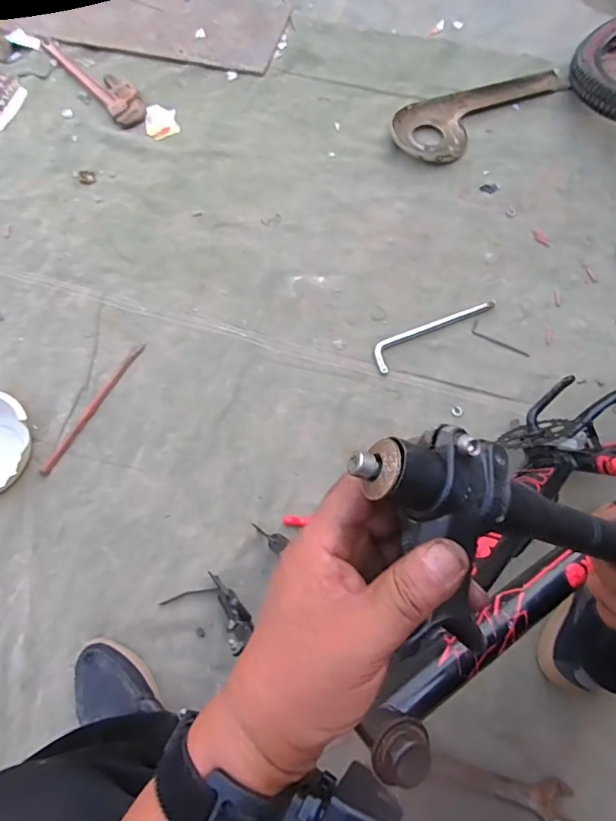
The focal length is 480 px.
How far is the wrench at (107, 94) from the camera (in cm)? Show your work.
Opposite edges: (42, 38), (130, 128)
Physical size across the line of sight ≈ 29.6 cm
Size in pixels = √((130 - 42)² + (128 - 38)²) = 126 px
Depth = focal length × physical size / size in pixels = 480 × 29.6 / 126 = 112.8 cm
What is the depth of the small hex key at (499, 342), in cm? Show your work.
Opposite edges: (473, 321), (528, 358)
Physical size across the line of sight ≈ 11.9 cm
Size in pixels = √((528 - 473)² + (358 - 321)²) = 66 px
Depth = focal length × physical size / size in pixels = 480 × 11.9 / 66 = 86.5 cm
